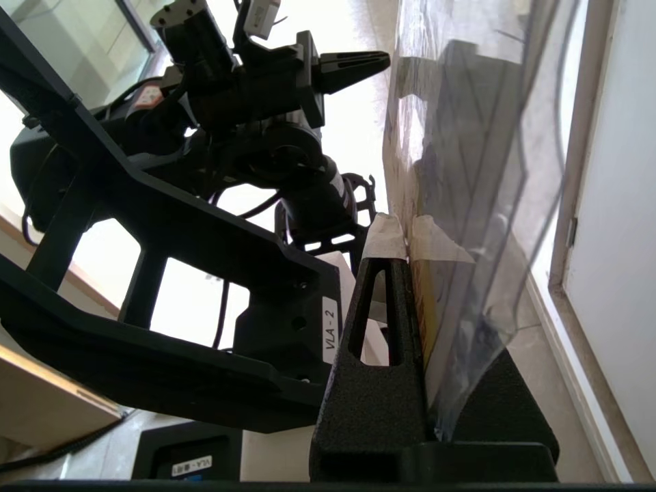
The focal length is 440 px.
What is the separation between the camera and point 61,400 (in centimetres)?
139.5

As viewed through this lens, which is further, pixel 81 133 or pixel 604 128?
pixel 604 128

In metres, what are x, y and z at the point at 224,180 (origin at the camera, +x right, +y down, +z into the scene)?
(-0.117, -0.075, 0.520)

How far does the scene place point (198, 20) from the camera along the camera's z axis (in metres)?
0.412

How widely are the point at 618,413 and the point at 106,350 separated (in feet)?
4.248

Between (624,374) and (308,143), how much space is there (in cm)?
93.4

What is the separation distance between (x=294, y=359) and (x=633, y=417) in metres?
1.089

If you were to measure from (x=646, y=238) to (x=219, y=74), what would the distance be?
2.334ft

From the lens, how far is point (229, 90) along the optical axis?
1.528 feet

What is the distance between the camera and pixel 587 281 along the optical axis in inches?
42.10

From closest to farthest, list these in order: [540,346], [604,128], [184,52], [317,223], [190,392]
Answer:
[190,392]
[184,52]
[317,223]
[604,128]
[540,346]

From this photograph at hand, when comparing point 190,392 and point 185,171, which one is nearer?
point 190,392

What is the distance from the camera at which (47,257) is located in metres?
0.172

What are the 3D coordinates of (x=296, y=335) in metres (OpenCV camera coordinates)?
(-0.015, 0.046, 0.228)

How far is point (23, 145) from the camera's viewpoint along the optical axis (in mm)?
485

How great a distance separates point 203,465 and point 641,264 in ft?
2.513

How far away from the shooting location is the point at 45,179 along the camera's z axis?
19.36 inches

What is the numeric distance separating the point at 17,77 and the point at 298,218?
16.80 inches

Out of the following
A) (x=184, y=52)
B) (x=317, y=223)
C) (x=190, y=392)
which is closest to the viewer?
(x=190, y=392)

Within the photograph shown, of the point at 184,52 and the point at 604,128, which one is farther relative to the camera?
the point at 604,128

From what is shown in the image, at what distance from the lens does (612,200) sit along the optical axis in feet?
2.636

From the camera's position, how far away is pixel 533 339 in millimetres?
1386

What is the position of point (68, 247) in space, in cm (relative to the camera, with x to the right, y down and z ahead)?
(-10.3, 0.1, 18.6)
